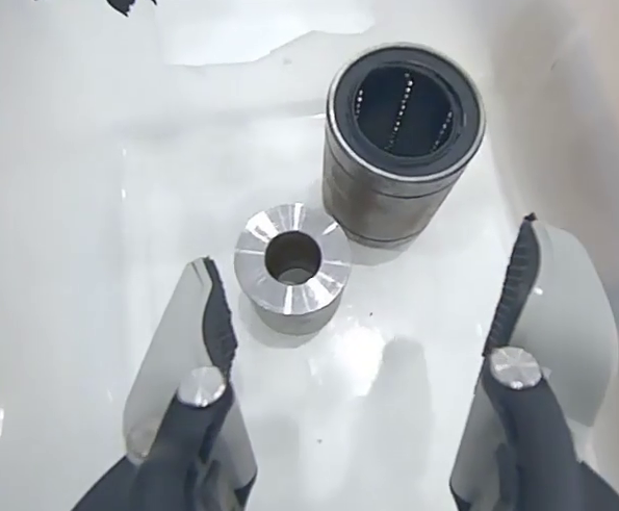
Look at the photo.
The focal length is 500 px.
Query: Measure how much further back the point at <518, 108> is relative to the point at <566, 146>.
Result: Roughly 3 cm
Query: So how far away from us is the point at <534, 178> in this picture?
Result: Roughly 20 cm
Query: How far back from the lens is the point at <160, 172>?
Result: Roughly 22 cm
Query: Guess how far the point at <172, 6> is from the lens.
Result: Roughly 17 cm
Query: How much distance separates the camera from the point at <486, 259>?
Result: Roughly 21 cm
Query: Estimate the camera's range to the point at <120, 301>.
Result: Roughly 21 cm
